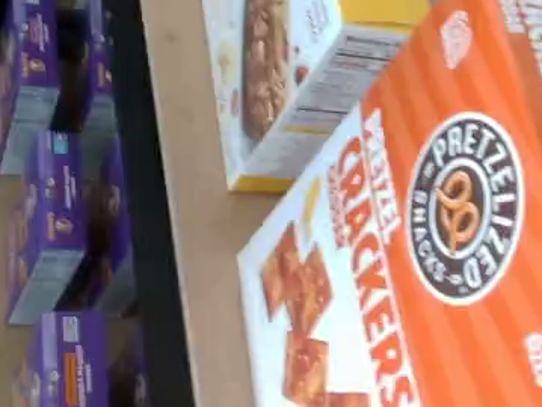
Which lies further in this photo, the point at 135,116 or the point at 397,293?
the point at 135,116

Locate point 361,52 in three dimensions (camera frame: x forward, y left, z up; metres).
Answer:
(0.361, -0.036, 0.060)

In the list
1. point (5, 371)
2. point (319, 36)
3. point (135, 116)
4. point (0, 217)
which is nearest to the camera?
point (319, 36)

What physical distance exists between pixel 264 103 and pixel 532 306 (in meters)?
0.207

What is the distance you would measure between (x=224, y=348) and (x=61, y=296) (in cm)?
70.3

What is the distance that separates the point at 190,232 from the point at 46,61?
63.7cm

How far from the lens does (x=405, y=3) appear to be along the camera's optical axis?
36.2cm

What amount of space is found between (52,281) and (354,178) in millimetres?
700

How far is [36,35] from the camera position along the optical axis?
3.356ft

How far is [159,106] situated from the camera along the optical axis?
46.5cm

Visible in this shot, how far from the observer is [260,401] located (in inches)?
15.41

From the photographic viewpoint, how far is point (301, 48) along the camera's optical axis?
1.249 feet

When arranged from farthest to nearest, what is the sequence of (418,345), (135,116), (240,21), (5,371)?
(5,371) → (135,116) → (240,21) → (418,345)

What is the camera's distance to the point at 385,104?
0.309 m

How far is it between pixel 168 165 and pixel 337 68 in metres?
0.117

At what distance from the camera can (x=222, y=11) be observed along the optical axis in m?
0.470

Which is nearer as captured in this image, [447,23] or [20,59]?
[447,23]

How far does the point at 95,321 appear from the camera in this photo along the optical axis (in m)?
0.879

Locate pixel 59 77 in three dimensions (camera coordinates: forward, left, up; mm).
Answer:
(1004, 228, 136)

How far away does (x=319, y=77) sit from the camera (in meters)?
0.373

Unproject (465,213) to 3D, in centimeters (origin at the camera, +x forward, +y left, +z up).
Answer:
(26.0, -5.6, -0.3)

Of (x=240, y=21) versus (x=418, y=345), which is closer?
(x=418, y=345)

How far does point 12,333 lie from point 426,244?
865 millimetres
